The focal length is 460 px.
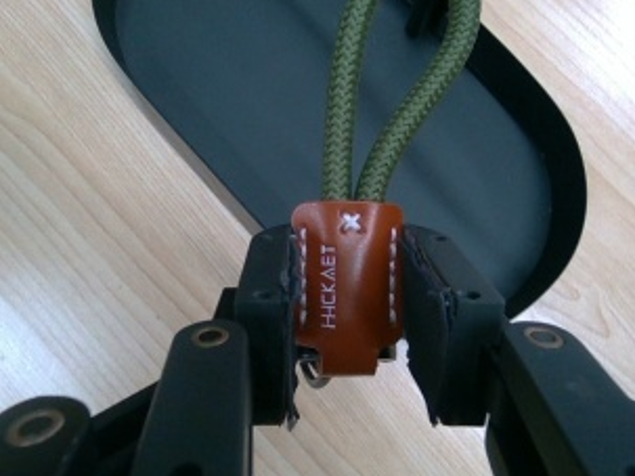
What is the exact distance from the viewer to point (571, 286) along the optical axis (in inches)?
9.87

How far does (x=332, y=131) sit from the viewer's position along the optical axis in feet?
0.34

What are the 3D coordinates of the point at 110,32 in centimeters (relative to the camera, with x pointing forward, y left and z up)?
(25.5, 11.8, 11.7)

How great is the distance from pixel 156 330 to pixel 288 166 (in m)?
0.11

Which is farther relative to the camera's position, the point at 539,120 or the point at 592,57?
the point at 592,57

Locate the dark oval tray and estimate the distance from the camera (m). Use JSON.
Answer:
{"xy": [212, 112], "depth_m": 0.256}

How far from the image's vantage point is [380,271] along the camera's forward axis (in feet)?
0.32

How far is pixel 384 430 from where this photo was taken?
0.786ft

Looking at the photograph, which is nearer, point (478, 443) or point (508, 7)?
point (478, 443)

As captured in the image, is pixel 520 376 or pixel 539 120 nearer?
pixel 520 376

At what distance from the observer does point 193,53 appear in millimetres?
260

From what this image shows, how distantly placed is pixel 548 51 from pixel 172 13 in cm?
21.9

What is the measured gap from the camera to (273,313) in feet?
0.25

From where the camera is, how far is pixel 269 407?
0.259 feet

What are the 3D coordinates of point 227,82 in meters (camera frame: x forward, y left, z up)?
(0.258, 0.051, 0.088)

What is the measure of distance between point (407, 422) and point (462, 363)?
7.14 inches

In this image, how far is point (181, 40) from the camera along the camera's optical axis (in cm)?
26.0

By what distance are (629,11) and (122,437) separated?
33.5 centimetres
